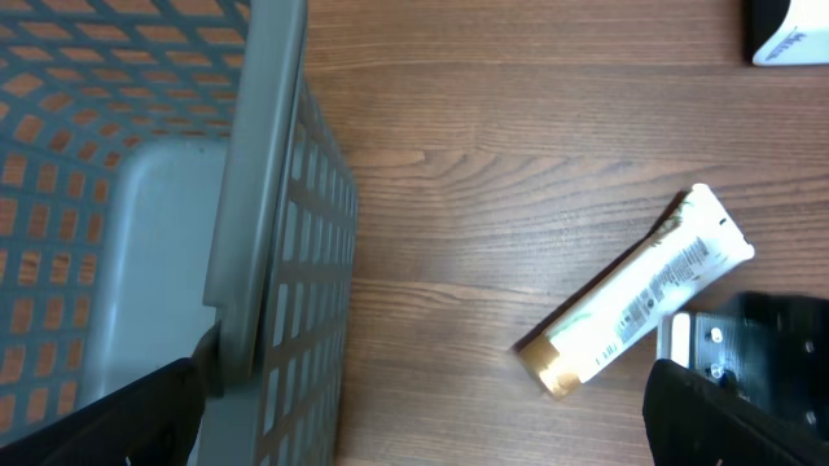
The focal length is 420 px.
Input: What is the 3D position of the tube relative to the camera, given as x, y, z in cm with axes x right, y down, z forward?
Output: [20.9, 0.9, 31.1]
